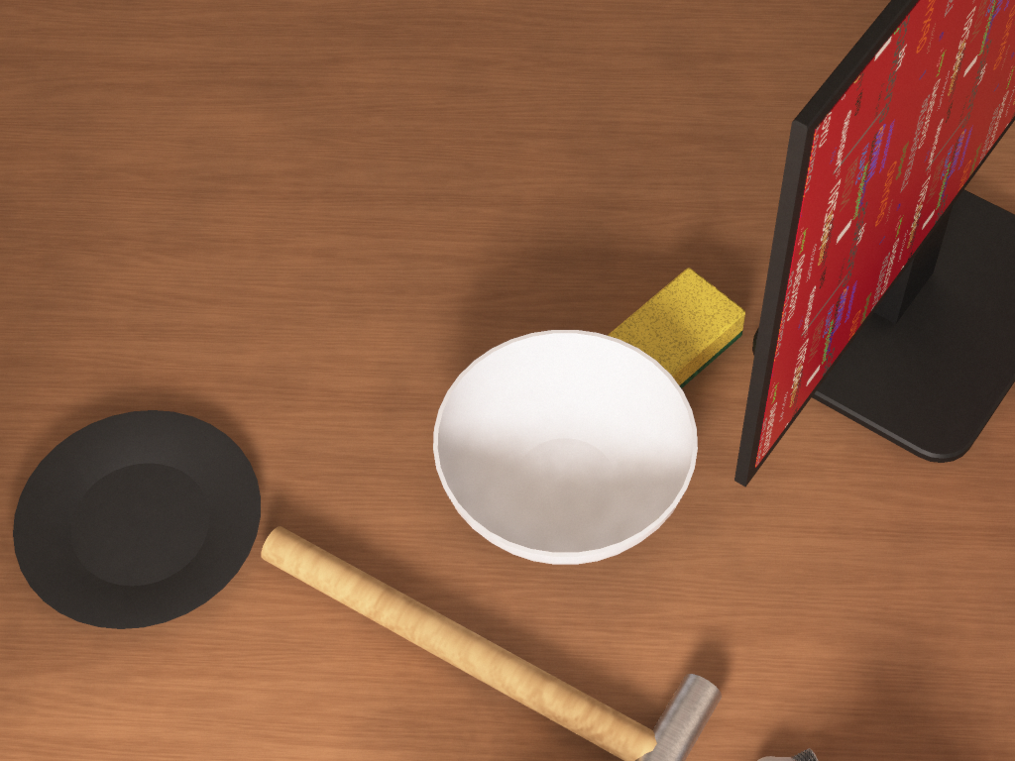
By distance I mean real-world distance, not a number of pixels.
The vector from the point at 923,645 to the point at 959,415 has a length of 17 centimeters.
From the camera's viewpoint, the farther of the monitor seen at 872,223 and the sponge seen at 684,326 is the sponge.
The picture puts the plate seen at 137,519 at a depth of 124 centimeters.
